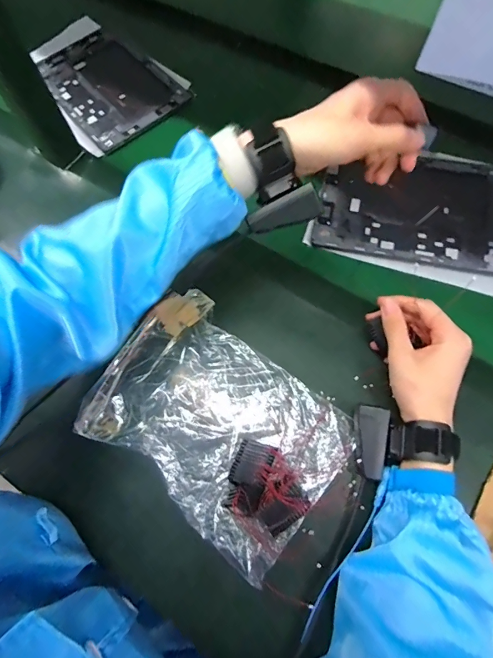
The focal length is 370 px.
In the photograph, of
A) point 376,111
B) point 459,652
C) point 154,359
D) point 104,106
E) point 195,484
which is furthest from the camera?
point 104,106

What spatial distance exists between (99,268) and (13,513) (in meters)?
0.198

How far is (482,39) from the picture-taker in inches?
16.17

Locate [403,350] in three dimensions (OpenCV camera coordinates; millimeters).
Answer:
(149, 20, 354)

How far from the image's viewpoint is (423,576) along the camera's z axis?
28.9 centimetres

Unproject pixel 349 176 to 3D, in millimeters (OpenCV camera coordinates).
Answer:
(143, -212, 517)

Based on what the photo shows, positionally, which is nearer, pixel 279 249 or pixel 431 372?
pixel 431 372

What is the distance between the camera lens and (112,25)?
0.676m

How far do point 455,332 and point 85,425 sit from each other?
0.395m

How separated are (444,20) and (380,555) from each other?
0.552m

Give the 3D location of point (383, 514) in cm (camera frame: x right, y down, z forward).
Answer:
(12.5, 17.0, 34.0)

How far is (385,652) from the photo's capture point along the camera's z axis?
10.83 inches

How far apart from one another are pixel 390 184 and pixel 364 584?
47.3 centimetres

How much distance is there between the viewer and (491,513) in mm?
359

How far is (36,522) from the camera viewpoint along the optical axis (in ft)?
0.964

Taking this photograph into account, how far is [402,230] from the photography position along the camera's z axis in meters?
0.486

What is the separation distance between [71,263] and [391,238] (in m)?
0.382

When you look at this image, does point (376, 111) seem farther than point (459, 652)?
Yes

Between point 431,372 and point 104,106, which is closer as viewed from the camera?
point 431,372

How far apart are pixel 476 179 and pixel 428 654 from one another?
0.532 metres

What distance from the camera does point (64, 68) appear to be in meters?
0.645

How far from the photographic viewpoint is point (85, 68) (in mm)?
641

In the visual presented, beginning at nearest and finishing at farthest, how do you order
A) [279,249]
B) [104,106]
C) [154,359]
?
[154,359] < [279,249] < [104,106]
